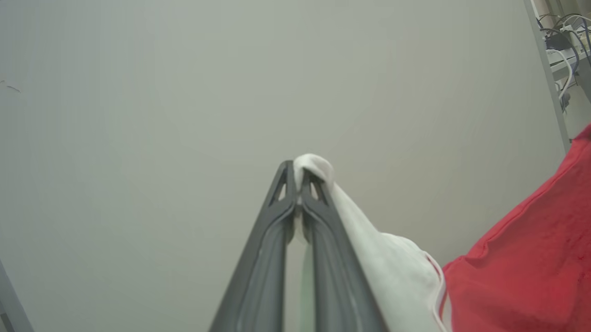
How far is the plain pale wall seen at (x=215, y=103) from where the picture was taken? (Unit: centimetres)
about 41.4 centimetres

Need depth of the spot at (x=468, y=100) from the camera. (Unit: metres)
about 0.512 metres

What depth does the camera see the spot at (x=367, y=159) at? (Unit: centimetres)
about 47.9 centimetres

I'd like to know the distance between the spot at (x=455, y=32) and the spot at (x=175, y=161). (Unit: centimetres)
about 58.5 centimetres

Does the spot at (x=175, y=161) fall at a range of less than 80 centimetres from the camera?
yep

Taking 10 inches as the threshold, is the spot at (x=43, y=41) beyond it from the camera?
yep

